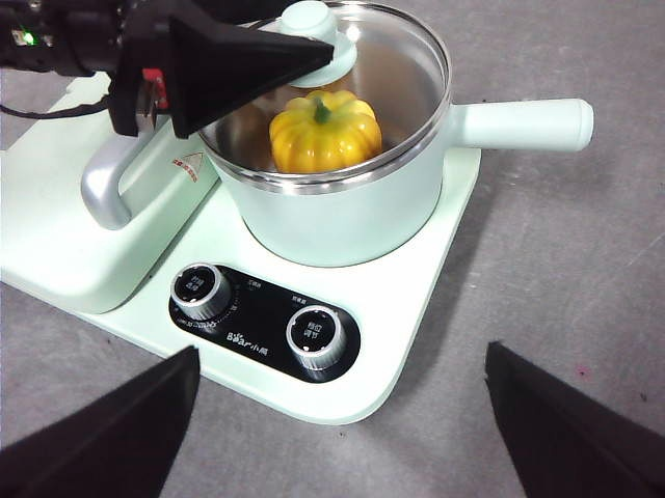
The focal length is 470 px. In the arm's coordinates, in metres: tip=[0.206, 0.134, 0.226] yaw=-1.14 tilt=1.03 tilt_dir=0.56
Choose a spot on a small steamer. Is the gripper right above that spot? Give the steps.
Small steamer: at (353, 218)
Where the gripper would land: below the picture
Error right in the picture ≈ -0.012 m
Error up in the picture ≈ 0.127 m
Picture right, in the arm's axes = (cos(yaw), sin(yaw)) = (cos(-1.14), sin(-1.14)) = (0.418, -0.909)
Picture up, in the arm's axes = (-sin(yaw), cos(yaw)) = (0.909, 0.418)
Move = error right × picture right + error up × picture up = -0.012 × (0.418, -0.909) + 0.127 × (0.909, 0.418) = (0.110, 0.064) m
Goal = tip + move = (0.206, 0.134) + (0.110, 0.064) = (0.316, 0.198) m
Length of the move = √(0.110² + 0.064²) = 0.127 m
Lined up (within 0.02 m)? 0.127 ≥ 0.02, so no
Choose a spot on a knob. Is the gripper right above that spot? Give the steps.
Knob: at (312, 21)
Where the gripper would land: below the picture
Error right in the picture ≈ -0.019 m
Error up in the picture ≈ 0.194 m
Picture right, in the arm's axes = (cos(yaw), sin(yaw)) = (cos(-1.14), sin(-1.14)) = (0.418, -0.909)
Picture up, in the arm's axes = (-sin(yaw), cos(yaw)) = (0.909, 0.418)
Move = error right × picture right + error up × picture up = -0.019 × (0.418, -0.909) + 0.194 × (0.909, 0.418) = (0.168, 0.098) m
Goal = tip + move = (0.206, 0.134) + (0.168, 0.098) = (0.374, 0.232) m
Length of the move = √(0.168² + 0.098²) = 0.194 m
Lined up (within 0.02 m)? 0.194 ≥ 0.02, so no
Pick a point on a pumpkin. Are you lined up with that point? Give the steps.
Pumpkin: at (324, 130)
Where the gripper would land: below the picture
Error right in the picture ≈ -0.030 m
Error up in the picture ≈ 0.203 m
Picture right, in the arm's axes = (cos(yaw), sin(yaw)) = (cos(-1.14), sin(-1.14)) = (0.418, -0.909)
Picture up, in the arm's axes = (-sin(yaw), cos(yaw)) = (0.909, 0.418)
Move = error right × picture right + error up × picture up = -0.030 × (0.418, -0.909) + 0.203 × (0.909, 0.418) = (0.172, 0.112) m
Goal = tip + move = (0.206, 0.134) + (0.172, 0.112) = (0.378, 0.246) m
Length of the move = √(0.172² + 0.112²) = 0.205 m
Lined up (within 0.02 m)? 0.205 ≥ 0.02, so no
